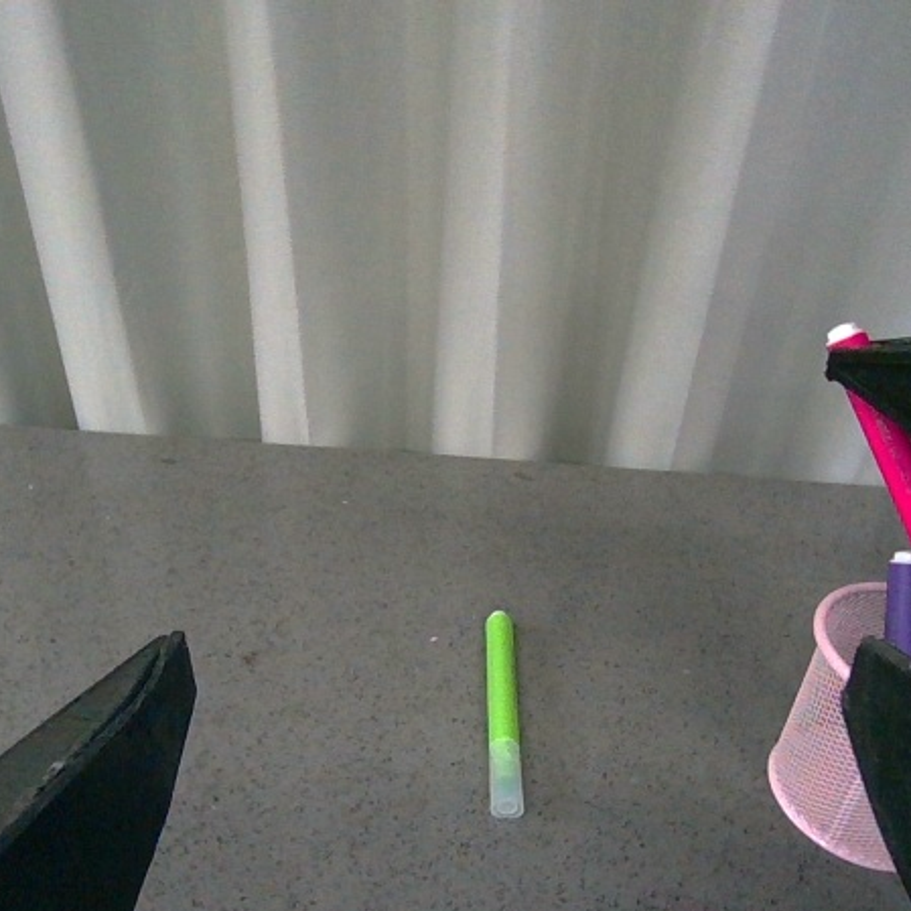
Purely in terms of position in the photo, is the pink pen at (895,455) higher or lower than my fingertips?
higher
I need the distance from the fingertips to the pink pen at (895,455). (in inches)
10.9
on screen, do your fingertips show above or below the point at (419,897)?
above
